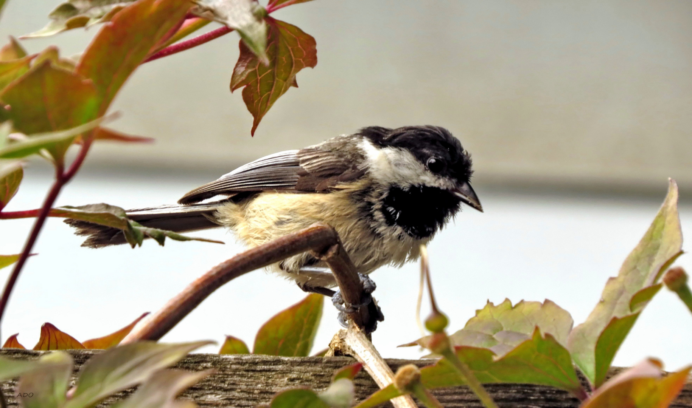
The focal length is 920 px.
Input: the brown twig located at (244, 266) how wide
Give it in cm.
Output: About 0.6 centimeters
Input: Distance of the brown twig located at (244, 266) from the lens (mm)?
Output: About 269 millimeters
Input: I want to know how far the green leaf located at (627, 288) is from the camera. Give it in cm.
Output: About 27.1 centimeters
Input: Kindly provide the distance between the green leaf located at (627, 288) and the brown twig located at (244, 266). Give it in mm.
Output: About 113 millimeters
